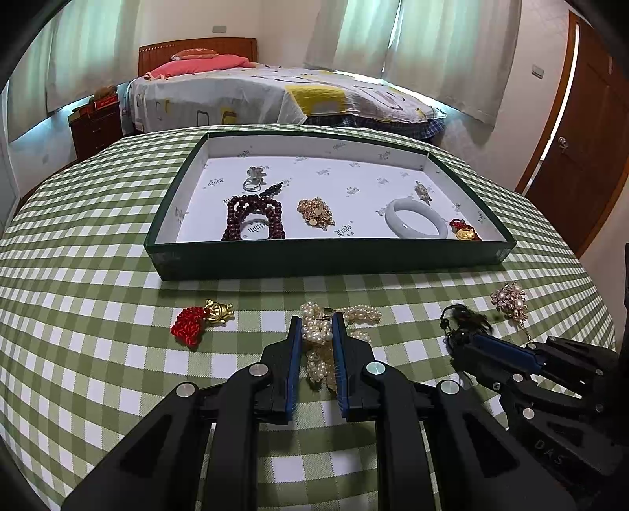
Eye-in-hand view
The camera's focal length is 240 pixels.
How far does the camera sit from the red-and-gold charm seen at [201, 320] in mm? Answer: Around 122 millimetres.
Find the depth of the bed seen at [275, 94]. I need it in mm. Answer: Around 467 millimetres.
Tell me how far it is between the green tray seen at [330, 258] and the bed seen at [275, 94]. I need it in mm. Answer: Around 518 millimetres.
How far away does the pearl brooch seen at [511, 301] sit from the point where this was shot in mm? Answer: Around 167 millimetres.
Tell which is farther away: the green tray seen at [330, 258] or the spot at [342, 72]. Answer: The spot at [342, 72].
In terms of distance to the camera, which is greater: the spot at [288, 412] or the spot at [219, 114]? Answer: The spot at [219, 114].
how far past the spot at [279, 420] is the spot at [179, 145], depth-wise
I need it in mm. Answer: Around 236 millimetres.
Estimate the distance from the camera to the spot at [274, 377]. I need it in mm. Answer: Around 79 millimetres.
